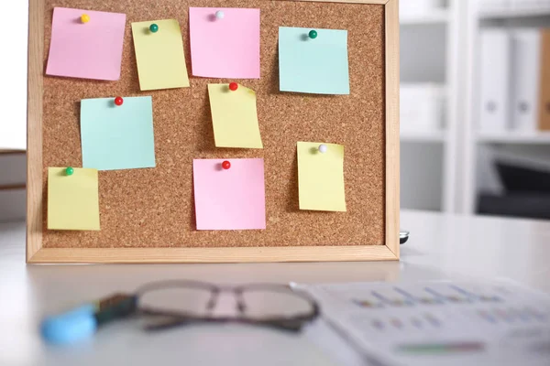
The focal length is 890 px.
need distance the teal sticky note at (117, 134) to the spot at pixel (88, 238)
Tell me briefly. It's about 11 cm.
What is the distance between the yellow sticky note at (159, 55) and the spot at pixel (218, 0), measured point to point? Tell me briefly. Approximately 9 cm.
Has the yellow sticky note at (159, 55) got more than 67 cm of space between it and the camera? Yes.
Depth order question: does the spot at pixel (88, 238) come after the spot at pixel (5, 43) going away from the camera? No.
